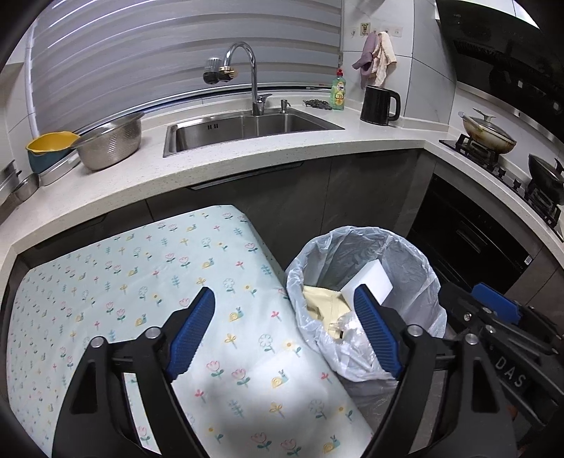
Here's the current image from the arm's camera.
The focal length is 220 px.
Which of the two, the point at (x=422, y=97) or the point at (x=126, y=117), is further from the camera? the point at (x=422, y=97)
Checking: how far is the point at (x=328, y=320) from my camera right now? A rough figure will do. about 331mm
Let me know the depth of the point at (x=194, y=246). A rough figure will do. about 338mm
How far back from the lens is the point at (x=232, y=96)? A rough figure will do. about 861mm
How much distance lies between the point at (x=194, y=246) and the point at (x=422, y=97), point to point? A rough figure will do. about 1133mm
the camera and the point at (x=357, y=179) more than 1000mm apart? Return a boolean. false
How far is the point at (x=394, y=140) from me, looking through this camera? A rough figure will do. about 640mm
